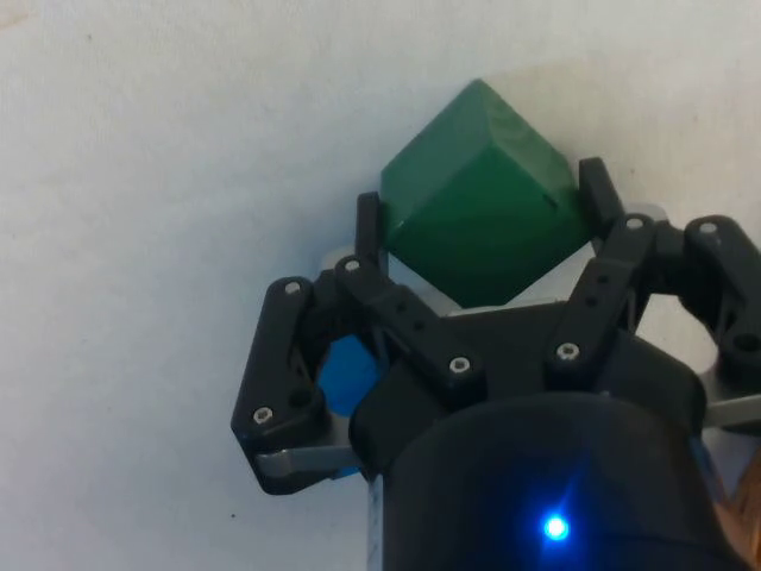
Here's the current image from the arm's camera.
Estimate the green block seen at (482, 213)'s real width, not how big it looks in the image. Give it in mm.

About 67 mm across.

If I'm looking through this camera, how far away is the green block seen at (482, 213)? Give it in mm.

The green block seen at (482, 213) sits about 224 mm away.

